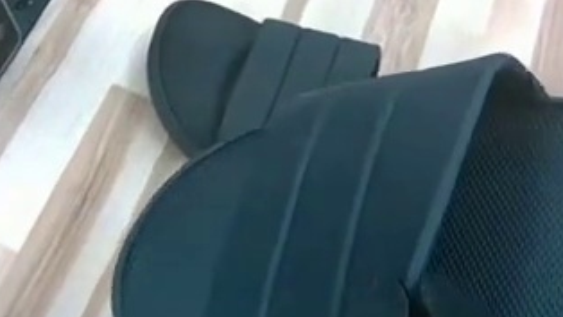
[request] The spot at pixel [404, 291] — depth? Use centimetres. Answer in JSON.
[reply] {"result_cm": 9.5}
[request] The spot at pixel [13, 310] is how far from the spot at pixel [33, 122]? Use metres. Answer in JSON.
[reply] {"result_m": 0.105}
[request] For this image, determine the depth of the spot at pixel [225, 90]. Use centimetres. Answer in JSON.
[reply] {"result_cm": 34.8}
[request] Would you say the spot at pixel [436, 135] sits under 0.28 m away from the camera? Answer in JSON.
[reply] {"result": true}
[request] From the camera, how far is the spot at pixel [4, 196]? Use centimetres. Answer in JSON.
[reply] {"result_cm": 33.3}
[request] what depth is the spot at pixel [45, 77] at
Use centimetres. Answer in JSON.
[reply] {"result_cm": 36.0}
